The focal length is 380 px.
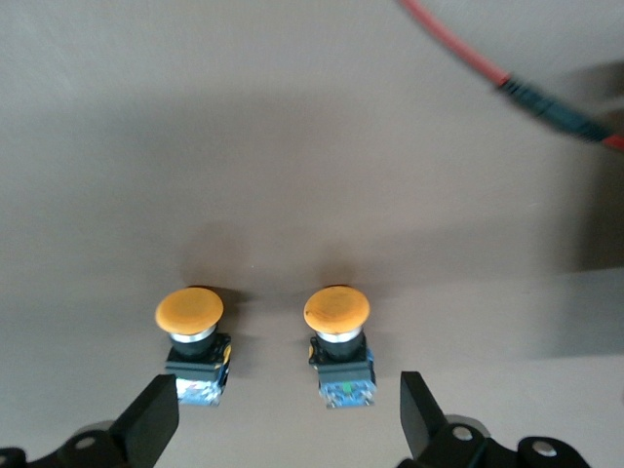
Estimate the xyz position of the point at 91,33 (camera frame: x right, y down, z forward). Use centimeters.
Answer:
(-10.7, -9.8, 17.9)

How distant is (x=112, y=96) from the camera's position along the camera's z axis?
19.2 cm

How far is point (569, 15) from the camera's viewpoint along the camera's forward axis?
16.9 centimetres

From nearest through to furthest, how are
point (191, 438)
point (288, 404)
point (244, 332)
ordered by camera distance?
point (244, 332) < point (288, 404) < point (191, 438)

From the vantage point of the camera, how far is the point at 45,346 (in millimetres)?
274

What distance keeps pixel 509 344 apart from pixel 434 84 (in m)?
0.18

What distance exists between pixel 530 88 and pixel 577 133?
1.39 inches

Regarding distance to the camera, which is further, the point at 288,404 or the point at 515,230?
the point at 288,404

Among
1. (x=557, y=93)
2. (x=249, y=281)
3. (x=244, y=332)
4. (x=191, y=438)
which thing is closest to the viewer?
(x=557, y=93)

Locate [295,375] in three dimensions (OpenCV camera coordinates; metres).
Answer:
(-0.014, 0.102, 0.280)

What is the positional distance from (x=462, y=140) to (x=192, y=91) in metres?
0.14

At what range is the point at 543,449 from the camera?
0.09m

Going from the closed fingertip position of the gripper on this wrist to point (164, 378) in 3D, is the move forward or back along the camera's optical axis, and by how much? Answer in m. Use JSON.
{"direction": "back", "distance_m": 0.022}

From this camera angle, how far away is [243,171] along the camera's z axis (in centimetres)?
20.8

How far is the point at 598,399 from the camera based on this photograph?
0.918 feet

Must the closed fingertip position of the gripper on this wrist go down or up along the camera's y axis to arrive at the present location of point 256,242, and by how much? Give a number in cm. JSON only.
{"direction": "up", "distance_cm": 6.0}

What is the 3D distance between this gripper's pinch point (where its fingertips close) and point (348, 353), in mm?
74

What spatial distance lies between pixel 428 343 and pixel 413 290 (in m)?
0.05

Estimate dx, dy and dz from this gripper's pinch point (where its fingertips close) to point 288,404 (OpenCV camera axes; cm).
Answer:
(-1.1, 6.7, 12.9)

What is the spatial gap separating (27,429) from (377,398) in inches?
11.58

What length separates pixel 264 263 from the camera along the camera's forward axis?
236 mm

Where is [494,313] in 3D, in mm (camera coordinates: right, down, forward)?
(118, 49, 247)

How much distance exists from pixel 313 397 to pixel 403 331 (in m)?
0.09

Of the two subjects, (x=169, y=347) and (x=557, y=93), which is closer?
(x=557, y=93)

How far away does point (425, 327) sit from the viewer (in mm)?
255

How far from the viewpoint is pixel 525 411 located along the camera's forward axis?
289 millimetres
